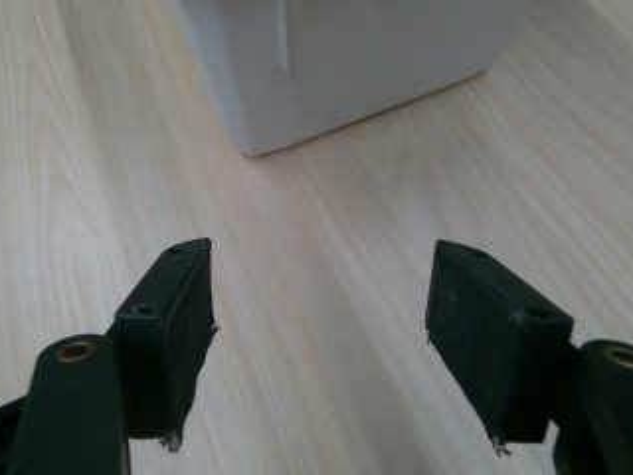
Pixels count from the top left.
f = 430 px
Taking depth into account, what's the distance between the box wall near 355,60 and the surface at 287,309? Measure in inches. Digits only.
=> 4.6
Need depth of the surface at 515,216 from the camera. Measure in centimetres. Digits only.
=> 22.5
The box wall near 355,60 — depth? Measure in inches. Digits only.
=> 7.5
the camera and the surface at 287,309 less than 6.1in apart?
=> no
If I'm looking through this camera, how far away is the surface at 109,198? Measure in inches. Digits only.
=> 8.8
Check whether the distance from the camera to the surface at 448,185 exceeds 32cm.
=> no
